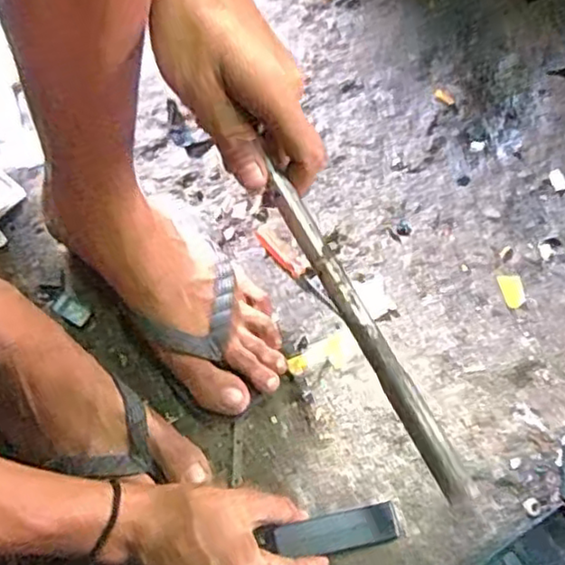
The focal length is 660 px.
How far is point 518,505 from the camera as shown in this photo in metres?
0.494

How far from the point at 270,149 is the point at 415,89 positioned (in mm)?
293

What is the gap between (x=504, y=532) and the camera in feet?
1.593

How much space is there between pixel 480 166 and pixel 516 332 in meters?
0.161

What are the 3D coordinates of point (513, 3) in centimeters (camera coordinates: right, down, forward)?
(22.2, -26.4, 65.3)

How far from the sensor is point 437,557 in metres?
0.477

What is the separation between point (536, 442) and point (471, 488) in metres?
0.211

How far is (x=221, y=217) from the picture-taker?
0.591m

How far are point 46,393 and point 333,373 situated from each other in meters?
0.219

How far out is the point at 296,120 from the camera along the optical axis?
378 mm

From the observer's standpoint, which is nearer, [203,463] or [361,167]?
[203,463]

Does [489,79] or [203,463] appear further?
[489,79]

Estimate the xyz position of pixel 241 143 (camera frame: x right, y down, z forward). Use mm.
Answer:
(-22, -77, 383)

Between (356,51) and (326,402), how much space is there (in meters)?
0.347

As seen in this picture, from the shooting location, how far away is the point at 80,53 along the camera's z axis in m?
0.362

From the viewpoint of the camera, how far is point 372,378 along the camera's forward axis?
0.527 m

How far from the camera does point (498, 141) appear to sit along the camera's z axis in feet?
2.045

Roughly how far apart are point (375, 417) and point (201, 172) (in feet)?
0.885

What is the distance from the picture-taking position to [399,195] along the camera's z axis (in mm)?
597

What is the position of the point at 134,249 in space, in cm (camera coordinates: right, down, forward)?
(-10.5, -2.1, 47.7)

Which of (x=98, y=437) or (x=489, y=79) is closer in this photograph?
(x=98, y=437)
